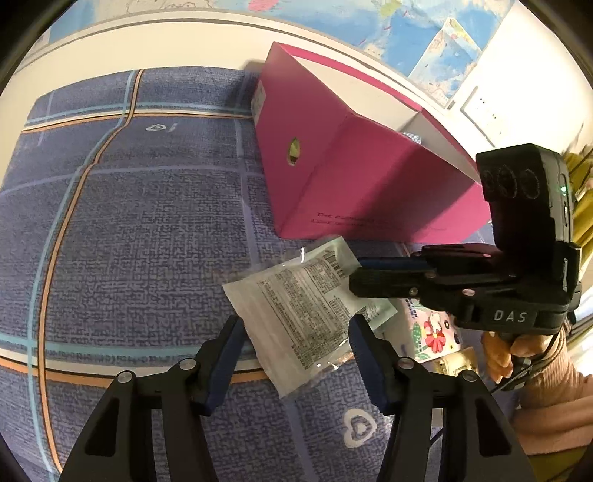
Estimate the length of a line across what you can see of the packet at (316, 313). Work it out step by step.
Real span ≈ 7.4 cm
Edges: (288, 260), (342, 363)
Span in the image = √((342 - 288)² + (363 - 260)²) = 116 px
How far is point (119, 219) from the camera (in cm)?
12.5
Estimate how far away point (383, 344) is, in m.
0.09
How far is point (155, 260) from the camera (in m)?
0.12
